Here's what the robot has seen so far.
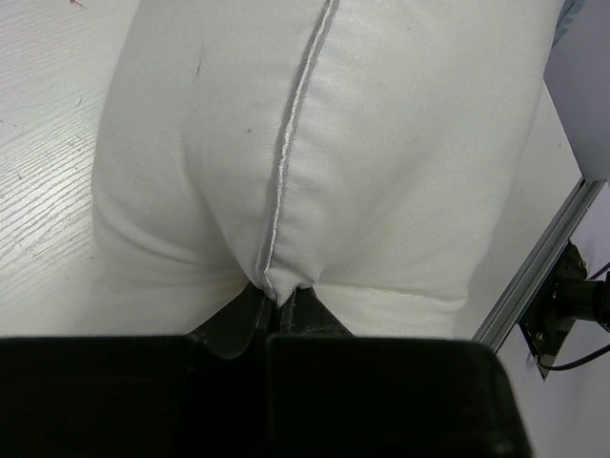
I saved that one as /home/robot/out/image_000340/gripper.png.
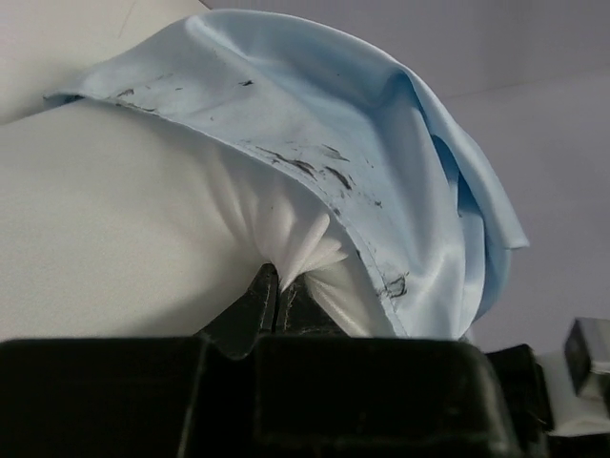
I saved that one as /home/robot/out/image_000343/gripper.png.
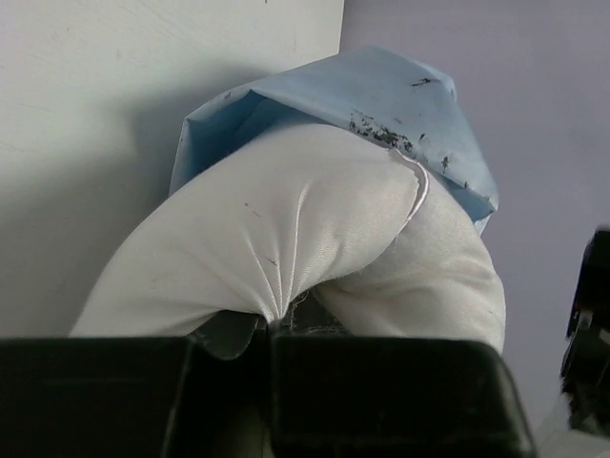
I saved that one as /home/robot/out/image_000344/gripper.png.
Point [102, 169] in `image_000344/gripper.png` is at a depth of 239 mm.
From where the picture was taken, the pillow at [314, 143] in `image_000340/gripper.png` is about 146 mm away.
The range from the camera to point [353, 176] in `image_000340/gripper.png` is 149 mm.
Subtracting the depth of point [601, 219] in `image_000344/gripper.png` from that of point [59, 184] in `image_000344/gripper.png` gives -521 mm.
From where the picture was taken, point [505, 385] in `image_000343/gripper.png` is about 270 mm away.
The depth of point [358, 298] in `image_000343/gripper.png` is 144 mm.
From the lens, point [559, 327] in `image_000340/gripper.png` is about 596 mm away.
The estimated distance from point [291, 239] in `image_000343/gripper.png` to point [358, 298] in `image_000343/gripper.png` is 35 mm.
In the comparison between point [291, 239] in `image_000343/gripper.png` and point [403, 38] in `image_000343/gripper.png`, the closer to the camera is point [291, 239] in `image_000343/gripper.png`.
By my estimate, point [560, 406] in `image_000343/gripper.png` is 257 mm from the camera.
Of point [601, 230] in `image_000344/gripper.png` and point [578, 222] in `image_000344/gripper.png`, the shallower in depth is point [601, 230] in `image_000344/gripper.png`.
